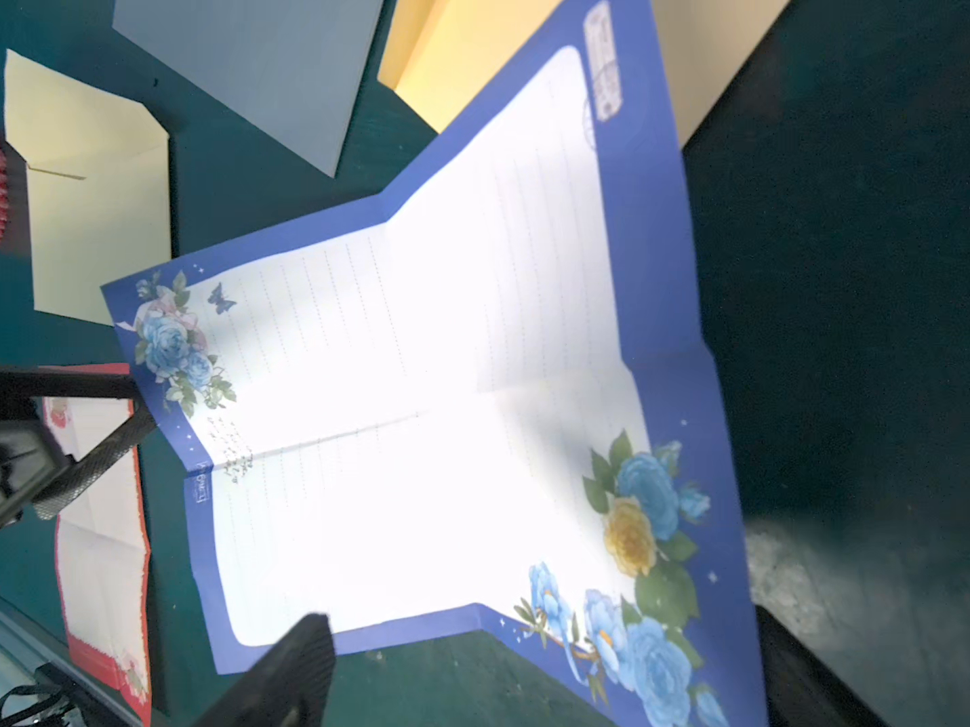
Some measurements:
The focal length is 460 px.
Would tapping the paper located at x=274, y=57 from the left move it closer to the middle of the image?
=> yes
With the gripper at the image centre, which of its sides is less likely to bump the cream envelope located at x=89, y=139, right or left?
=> right
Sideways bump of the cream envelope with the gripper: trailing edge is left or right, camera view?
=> right
